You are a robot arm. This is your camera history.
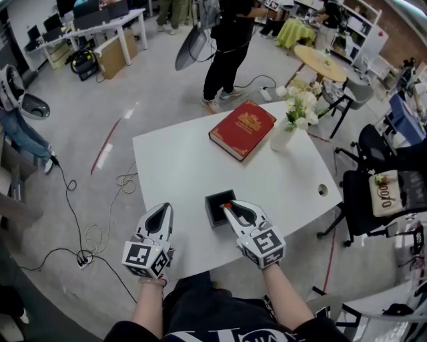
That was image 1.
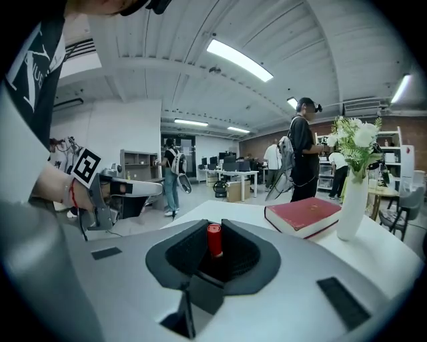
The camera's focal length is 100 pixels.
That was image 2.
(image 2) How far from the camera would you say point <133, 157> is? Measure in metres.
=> approx. 1.70 m
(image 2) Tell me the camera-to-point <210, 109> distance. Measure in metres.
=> approx. 3.16 m
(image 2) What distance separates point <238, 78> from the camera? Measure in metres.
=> approx. 1.77 m
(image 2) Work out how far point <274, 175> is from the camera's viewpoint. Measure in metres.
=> approx. 2.92 m
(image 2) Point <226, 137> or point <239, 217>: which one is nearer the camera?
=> point <239, 217>
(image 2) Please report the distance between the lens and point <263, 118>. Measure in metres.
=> approx. 3.64 m
